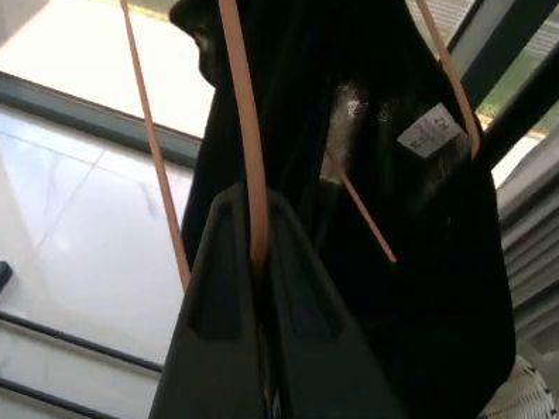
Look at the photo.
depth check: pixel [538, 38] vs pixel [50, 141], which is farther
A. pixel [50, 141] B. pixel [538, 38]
A
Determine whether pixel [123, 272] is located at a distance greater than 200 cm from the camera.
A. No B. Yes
A
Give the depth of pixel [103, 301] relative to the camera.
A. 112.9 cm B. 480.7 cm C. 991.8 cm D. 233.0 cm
A
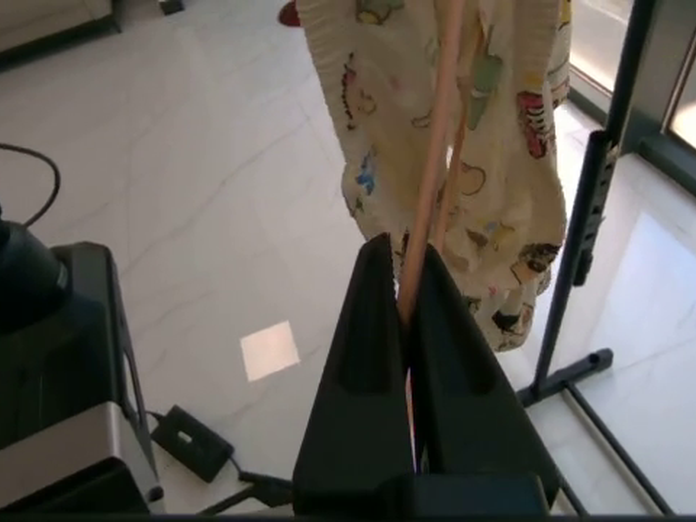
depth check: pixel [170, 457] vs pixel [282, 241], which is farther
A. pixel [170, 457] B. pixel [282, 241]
B
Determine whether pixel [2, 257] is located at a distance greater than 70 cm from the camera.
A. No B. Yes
A
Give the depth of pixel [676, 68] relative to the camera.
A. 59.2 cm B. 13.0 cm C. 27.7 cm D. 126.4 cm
D
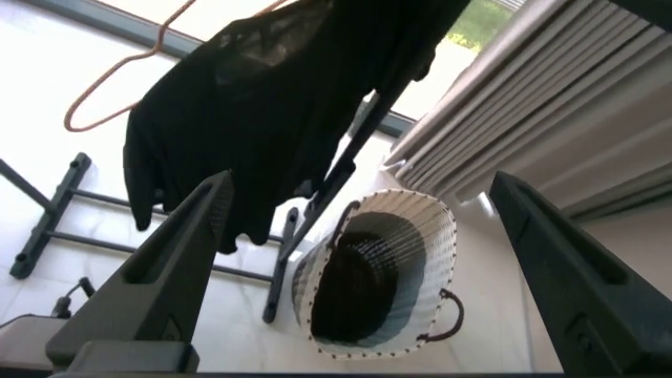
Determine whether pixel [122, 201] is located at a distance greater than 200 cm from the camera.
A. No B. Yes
A
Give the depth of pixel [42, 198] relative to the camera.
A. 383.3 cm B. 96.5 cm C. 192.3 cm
B
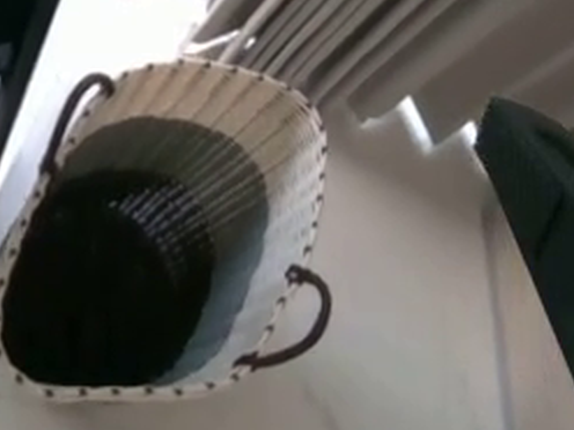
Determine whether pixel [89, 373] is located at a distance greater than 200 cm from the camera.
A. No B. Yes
A
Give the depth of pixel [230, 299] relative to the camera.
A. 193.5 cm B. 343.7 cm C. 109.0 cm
C
